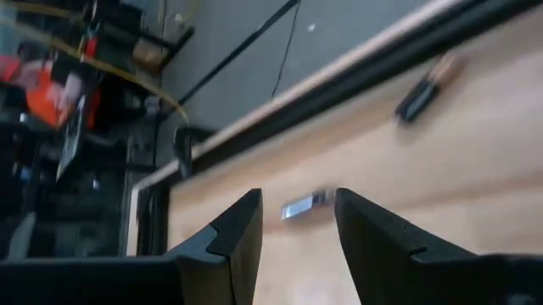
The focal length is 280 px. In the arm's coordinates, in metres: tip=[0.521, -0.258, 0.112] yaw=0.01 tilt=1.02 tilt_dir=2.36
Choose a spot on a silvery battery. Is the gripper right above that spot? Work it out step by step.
Silvery battery: at (303, 204)
Going straight down, the gripper lands at: (421, 214)
Offset right in the picture ≈ -0.090 m
Offset up in the picture ≈ 0.013 m
Picture right, in the arm's axes = (cos(yaw), sin(yaw)) = (cos(0.01), sin(0.01)) = (1.000, 0.010)
Picture up, in the arm's axes = (-sin(yaw), cos(yaw)) = (-0.010, 1.000)
Move = offset right × picture right + offset up × picture up = -0.090 × (1.000, 0.010) + 0.013 × (-0.010, 1.000) = (-0.090, 0.012) m
Goal = tip + move = (0.521, -0.258) + (-0.090, 0.012) = (0.431, -0.246) m
Length of the move = √((-0.090)² + 0.012²) = 0.091 m
Lined up (within 0.02 m)? 0.091 ≥ 0.02, so no
